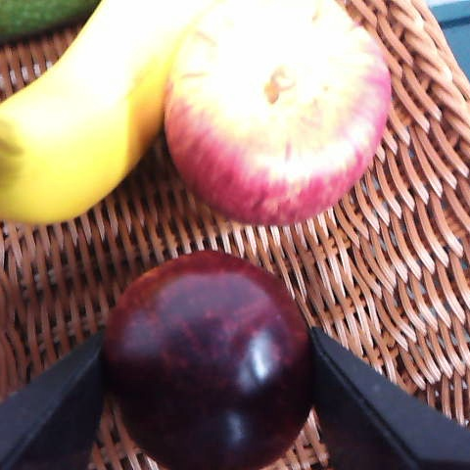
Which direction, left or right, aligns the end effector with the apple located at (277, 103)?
right
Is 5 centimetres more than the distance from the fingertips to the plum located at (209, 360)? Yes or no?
yes
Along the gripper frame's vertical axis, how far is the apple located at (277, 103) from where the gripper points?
up by 6.2 centimetres
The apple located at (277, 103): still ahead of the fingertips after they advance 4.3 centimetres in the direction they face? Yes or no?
no
